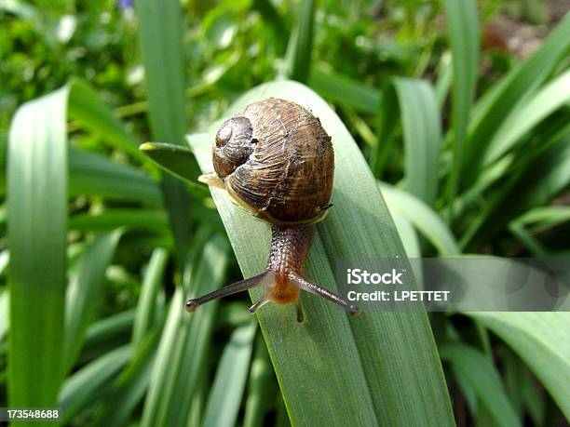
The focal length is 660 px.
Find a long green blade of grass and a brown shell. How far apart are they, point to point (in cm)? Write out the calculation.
Long green blade of grass: pixel (38, 249), depth: about 15.1 cm
Brown shell: pixel (278, 163), depth: about 13.2 cm
Offset in the image plane: about 5.9 cm
Depth offset = 15.1 - 13.2 = 1.9 cm
Total distance = sqrt(offset in the image plane^2 + depth offset^2) = sqrt(5.9^2 + 1.9^2) = 6.2 cm
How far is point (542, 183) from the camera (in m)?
0.193
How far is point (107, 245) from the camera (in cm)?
20.4
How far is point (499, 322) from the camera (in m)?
0.148
